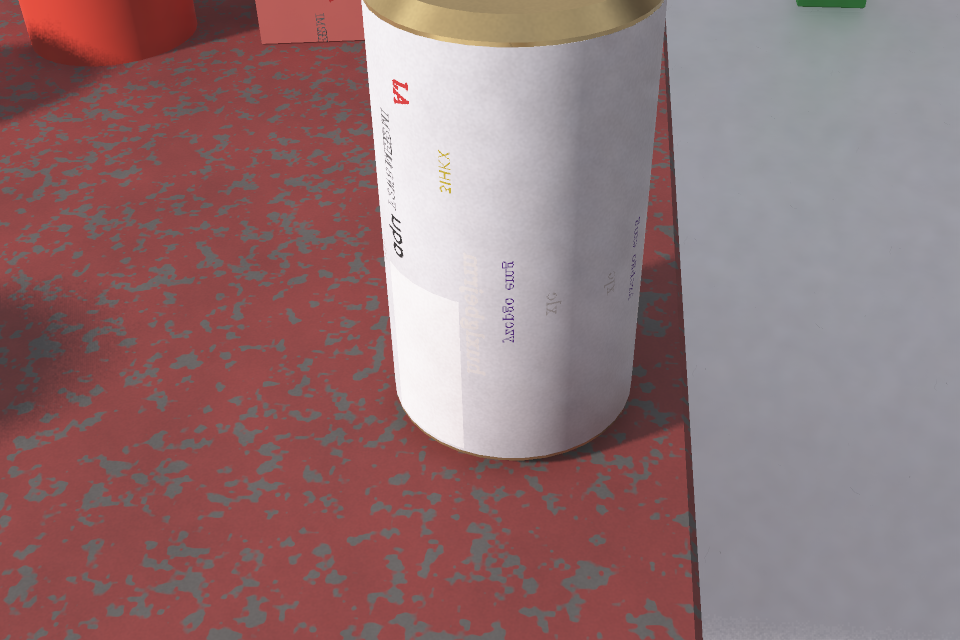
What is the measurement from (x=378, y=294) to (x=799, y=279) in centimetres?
138.3

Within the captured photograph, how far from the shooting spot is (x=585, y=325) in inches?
9.92

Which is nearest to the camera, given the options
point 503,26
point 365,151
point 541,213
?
point 503,26

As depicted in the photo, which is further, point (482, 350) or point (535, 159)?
point (482, 350)

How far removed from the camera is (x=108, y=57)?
1.550 ft

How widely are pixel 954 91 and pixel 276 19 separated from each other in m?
1.942

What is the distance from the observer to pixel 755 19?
2391mm

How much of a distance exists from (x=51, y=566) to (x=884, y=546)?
3.712ft

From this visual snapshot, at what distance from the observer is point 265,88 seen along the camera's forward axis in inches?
17.88

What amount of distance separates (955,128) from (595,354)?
1.956m

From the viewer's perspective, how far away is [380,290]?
0.339m

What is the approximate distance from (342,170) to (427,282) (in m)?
0.164

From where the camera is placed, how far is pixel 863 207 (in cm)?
177.3

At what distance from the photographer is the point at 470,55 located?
20.6 centimetres

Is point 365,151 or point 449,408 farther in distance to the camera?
point 365,151

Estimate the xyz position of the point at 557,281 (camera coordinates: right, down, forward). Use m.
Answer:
(0.018, -0.009, 0.240)

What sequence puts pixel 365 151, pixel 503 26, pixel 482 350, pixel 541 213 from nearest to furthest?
pixel 503 26
pixel 541 213
pixel 482 350
pixel 365 151

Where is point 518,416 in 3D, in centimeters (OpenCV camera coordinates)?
(1.0, 2.4, 26.4)

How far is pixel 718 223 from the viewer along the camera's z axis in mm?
1743

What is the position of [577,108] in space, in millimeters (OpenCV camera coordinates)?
(20, -43, 214)

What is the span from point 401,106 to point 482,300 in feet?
0.158

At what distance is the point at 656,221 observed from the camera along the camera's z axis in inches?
14.48

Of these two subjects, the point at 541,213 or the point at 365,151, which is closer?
the point at 541,213
